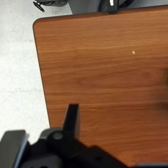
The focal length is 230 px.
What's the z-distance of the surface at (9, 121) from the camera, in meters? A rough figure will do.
1.52m
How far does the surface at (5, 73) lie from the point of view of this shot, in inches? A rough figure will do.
56in
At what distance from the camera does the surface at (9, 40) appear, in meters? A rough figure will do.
1.35m
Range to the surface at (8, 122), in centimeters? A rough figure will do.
152cm
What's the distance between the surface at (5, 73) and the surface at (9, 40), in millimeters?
197mm
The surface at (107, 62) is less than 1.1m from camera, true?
yes
